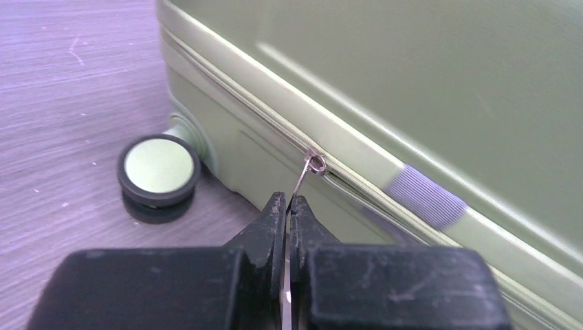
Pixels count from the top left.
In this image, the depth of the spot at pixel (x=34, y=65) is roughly 30.3 centimetres.
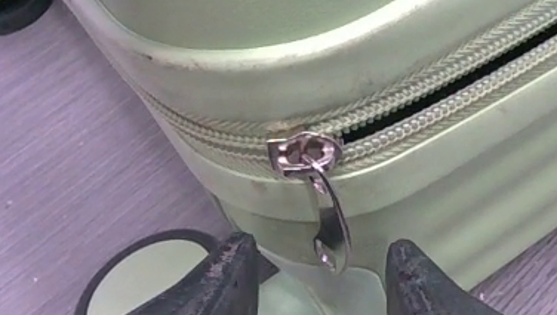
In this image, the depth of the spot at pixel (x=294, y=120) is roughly 12.1 centimetres.
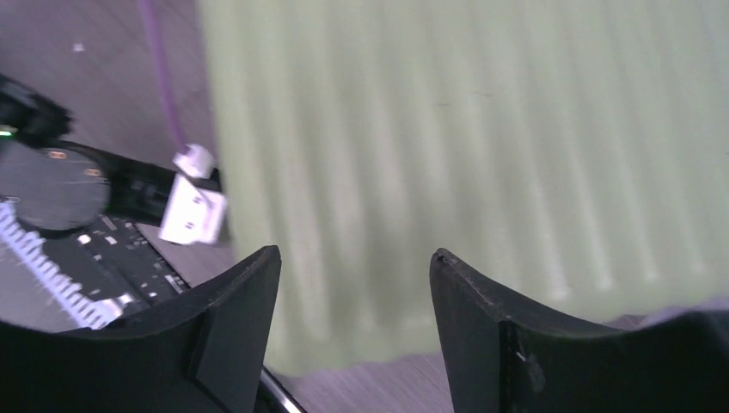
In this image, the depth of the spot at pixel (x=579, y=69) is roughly 25.4 centimetres.
